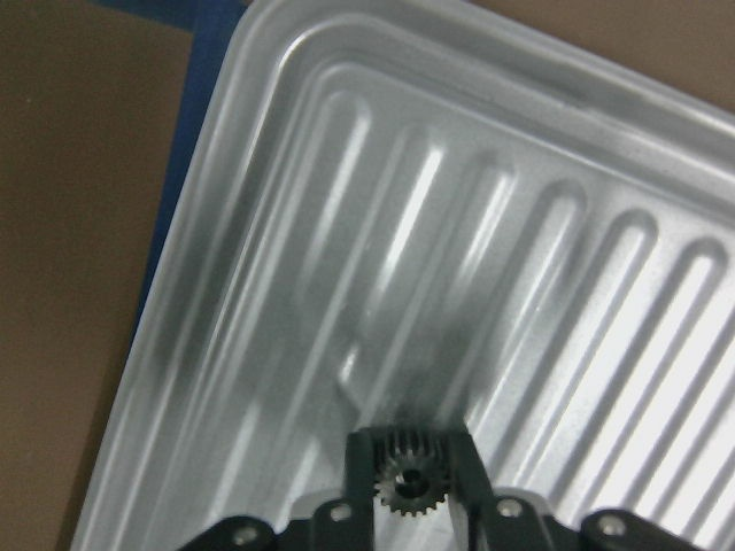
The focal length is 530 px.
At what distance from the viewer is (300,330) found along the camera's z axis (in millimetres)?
145

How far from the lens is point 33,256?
0.147 meters

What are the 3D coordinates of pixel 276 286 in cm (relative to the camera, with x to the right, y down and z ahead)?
(-2.6, 0.4, 14.3)

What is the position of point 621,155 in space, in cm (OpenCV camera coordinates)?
(6.2, -2.9, 13.2)

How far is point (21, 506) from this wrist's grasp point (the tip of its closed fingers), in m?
0.121

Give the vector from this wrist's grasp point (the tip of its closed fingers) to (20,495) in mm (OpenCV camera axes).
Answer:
(-120, 9, 3)

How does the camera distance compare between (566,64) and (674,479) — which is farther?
(674,479)

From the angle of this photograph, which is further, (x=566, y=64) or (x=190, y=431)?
(x=190, y=431)

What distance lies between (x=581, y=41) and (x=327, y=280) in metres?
0.087

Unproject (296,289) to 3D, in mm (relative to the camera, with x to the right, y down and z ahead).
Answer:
(-21, 5, 143)

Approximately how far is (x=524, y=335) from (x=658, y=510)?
0.067 m

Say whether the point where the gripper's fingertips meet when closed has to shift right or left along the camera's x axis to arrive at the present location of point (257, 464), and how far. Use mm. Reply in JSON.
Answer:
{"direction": "left", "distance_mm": 45}

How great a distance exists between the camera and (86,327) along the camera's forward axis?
0.492 ft

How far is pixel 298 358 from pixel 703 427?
114 millimetres

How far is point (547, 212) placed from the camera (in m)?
0.136

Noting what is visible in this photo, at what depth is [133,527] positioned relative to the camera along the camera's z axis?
15.9 centimetres

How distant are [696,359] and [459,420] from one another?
0.066 m

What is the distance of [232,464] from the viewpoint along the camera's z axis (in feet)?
0.506

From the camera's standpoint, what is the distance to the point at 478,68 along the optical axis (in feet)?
0.421

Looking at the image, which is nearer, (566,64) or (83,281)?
(566,64)

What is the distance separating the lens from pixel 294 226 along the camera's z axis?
0.458 feet

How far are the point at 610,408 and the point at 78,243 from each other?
0.153 metres

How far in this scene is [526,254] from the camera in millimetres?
139
